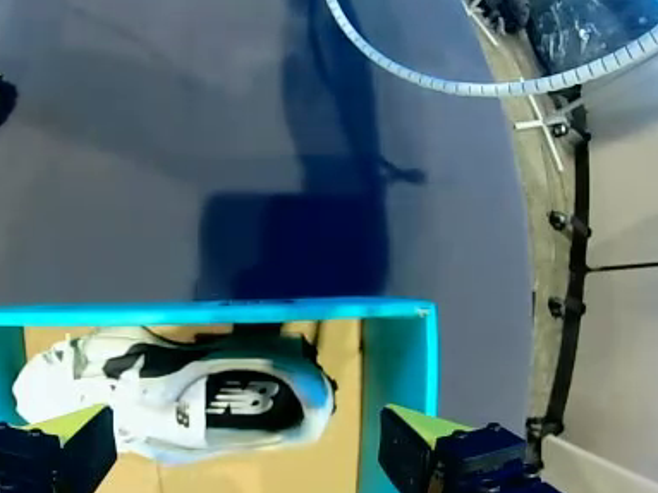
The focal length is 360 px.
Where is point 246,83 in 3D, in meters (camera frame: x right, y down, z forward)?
(-0.083, -0.181, 0.365)

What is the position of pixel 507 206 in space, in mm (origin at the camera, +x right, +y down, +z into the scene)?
(228, -52, 419)

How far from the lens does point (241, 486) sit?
30.5cm

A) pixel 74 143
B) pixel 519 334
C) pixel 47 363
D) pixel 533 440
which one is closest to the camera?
pixel 47 363

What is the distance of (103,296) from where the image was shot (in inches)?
11.96

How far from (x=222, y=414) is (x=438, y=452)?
24.1cm

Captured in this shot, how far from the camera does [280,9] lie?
38.9 cm

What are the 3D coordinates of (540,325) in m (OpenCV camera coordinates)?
(0.909, 0.302, 1.323)

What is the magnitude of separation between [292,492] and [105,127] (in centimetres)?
44.2

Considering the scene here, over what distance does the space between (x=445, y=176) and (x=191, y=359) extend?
0.329m

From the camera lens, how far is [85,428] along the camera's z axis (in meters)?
0.072

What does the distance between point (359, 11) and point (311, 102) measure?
175mm

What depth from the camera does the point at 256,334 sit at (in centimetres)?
32.7

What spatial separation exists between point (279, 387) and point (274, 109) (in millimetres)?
278

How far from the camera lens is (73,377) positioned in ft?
0.724

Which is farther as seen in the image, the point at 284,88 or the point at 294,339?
the point at 284,88

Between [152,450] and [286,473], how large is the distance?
0.164 m

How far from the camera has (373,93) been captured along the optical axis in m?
0.396

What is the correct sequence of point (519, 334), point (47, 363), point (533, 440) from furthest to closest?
point (533, 440) → point (519, 334) → point (47, 363)

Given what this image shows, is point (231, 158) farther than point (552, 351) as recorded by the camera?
No

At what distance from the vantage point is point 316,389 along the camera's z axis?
0.232 metres

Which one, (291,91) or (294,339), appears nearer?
(294,339)

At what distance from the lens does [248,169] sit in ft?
1.155
